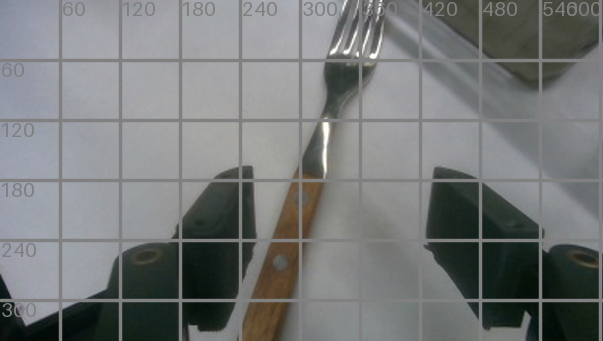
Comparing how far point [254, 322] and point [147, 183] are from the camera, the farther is point [147, 183].
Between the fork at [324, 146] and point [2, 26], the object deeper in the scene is point [2, 26].
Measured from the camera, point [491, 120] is 150 mm away.
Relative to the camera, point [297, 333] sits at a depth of 143 mm.
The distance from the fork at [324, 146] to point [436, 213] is 69 mm.
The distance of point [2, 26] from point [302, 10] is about 182 mm.
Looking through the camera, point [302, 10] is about 179 mm away.
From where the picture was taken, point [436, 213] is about 97 mm away.
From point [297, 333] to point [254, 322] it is 20 mm.
